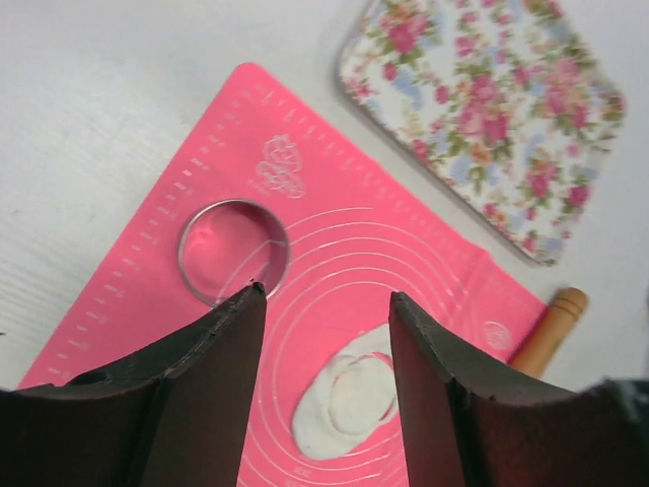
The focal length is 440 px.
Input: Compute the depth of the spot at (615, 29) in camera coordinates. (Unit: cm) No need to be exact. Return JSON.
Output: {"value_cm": 47}
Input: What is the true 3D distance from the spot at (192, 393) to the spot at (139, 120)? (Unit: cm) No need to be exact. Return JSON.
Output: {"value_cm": 24}
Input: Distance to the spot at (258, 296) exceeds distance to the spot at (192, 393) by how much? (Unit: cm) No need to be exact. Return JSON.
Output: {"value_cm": 6}
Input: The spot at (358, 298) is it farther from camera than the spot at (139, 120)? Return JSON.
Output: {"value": true}
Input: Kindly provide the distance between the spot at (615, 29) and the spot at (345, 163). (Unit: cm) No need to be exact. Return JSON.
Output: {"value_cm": 37}
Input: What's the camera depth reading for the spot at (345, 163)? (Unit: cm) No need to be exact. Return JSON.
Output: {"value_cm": 34}
